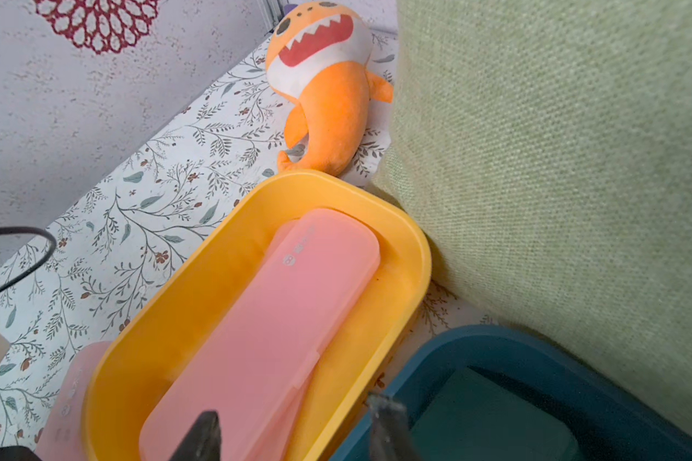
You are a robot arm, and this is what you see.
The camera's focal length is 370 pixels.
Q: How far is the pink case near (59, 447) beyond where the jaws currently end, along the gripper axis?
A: Approximately 12.9 centimeters
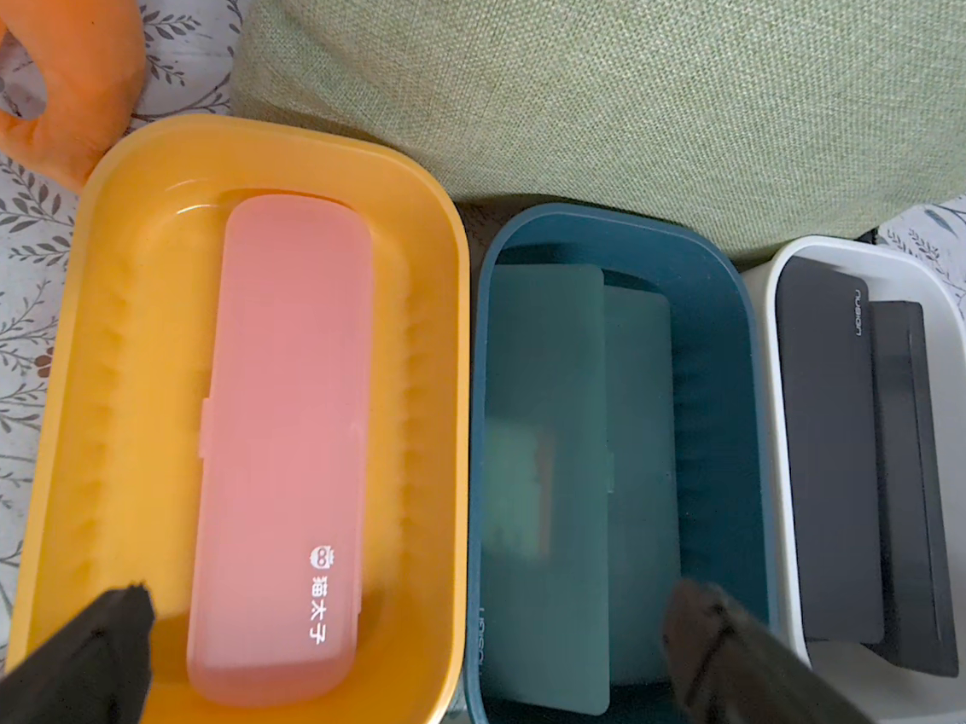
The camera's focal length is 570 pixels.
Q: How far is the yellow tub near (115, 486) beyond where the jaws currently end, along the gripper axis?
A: Approximately 12.8 centimeters
